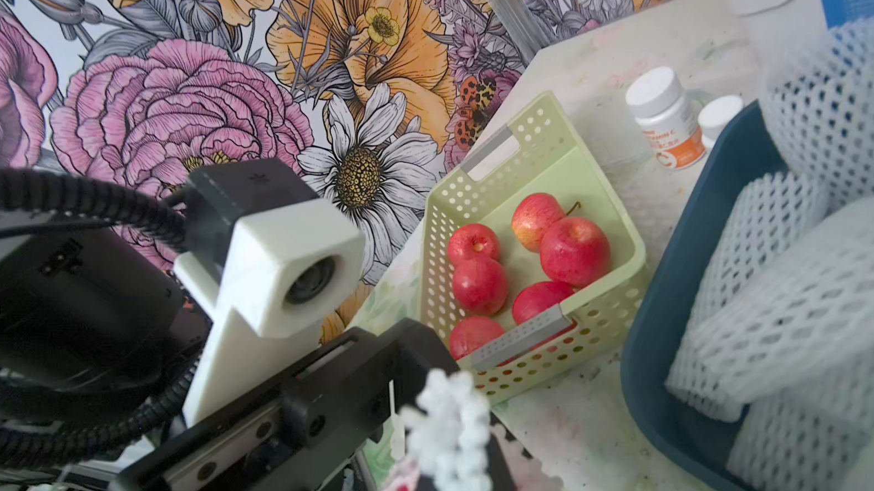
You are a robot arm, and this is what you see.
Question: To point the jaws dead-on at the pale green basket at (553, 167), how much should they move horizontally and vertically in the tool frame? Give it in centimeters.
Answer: right by 11.3; down by 5.5

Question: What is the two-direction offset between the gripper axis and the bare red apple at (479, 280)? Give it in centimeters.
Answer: right by 1.3; down by 11.9

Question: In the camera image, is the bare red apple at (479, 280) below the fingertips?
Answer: no

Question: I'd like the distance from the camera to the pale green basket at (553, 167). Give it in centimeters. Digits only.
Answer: 48.8

